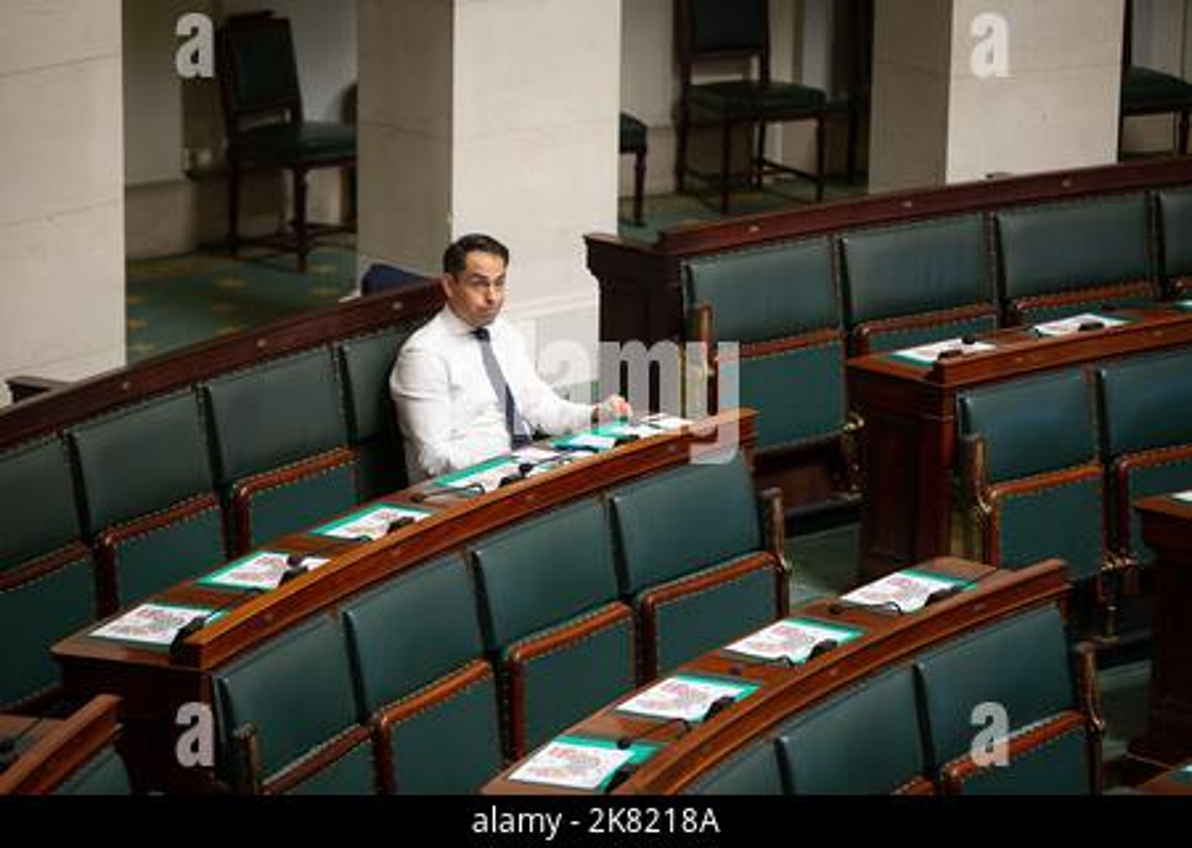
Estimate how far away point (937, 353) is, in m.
7.896
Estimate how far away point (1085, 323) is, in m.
8.055
